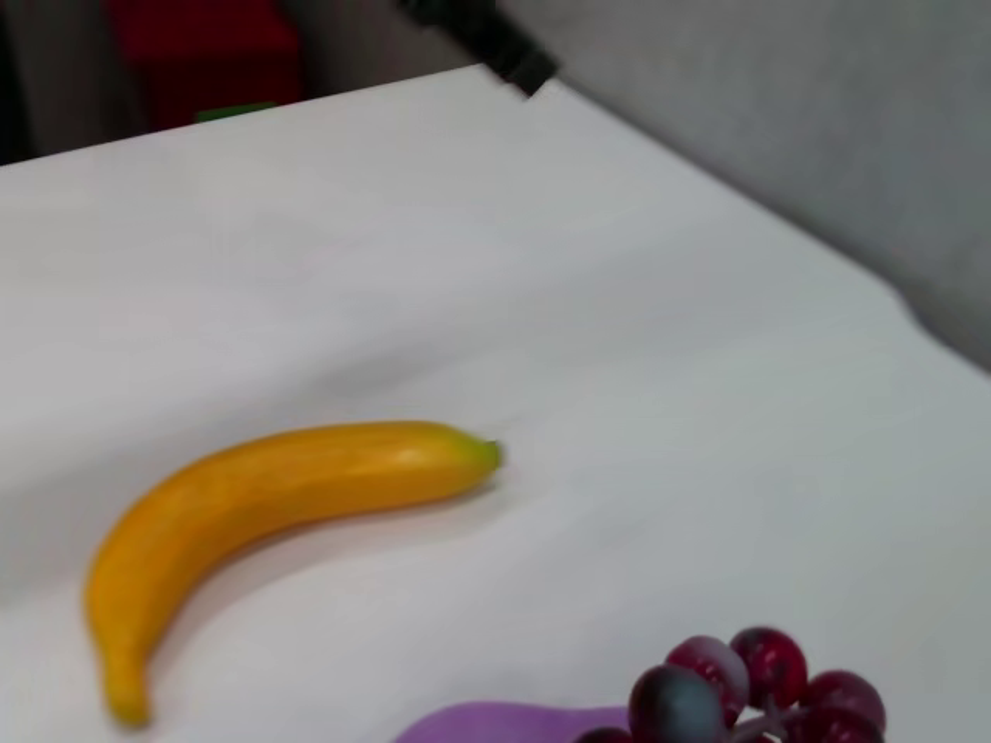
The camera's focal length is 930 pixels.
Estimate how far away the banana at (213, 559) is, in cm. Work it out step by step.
Actual size: about 14.6 cm
Endpoints: (96, 644), (404, 423)
Size in pixels = sqrt((404 - 96)^2 + (644 - 423)^2) = 379 px
Depth = focal length * actual size / size in pixels = 930 * 14.6 / 379 = 35.8 cm
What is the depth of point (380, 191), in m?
0.630
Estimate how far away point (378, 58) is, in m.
1.134
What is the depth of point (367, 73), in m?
1.186
